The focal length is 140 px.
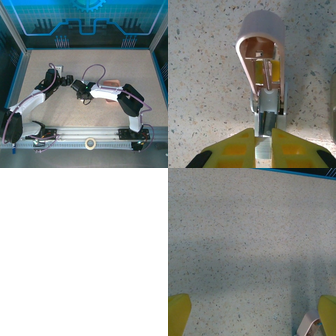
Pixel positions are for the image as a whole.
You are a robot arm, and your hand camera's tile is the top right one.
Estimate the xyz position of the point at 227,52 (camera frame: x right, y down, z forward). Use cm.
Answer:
(-2.3, -2.9, 13.1)

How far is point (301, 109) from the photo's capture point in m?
0.117

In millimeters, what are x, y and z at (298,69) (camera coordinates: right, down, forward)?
(40, -12, 116)

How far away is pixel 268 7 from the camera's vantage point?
0.118 metres

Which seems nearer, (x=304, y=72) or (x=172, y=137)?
(x=304, y=72)

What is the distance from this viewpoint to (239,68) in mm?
129

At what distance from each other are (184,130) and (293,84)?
12.3 centimetres

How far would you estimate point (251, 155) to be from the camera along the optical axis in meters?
0.059

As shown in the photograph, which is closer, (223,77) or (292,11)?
(292,11)

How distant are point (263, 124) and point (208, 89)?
6.6 centimetres

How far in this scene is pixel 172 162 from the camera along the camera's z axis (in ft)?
0.516

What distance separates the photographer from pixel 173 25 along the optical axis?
0.143 metres

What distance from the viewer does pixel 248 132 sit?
84 millimetres

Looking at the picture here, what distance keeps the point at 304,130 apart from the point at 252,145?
7.0 centimetres

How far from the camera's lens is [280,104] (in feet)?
0.338

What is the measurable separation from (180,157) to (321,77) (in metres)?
0.167
